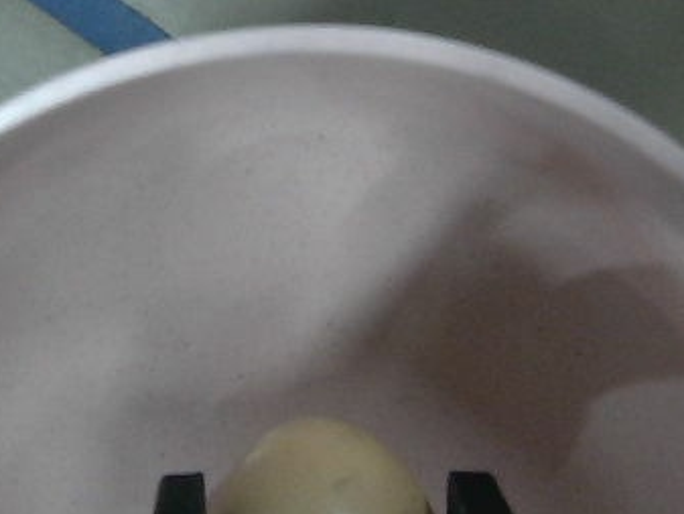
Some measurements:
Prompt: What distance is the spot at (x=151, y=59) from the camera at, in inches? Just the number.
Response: 4.1

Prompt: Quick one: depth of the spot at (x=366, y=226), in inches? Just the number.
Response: 6.8

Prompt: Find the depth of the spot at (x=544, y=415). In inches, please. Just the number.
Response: 7.1

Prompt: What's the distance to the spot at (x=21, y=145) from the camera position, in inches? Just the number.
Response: 4.9

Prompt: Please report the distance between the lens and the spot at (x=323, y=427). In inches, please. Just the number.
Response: 6.3

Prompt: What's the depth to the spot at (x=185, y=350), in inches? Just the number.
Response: 7.1

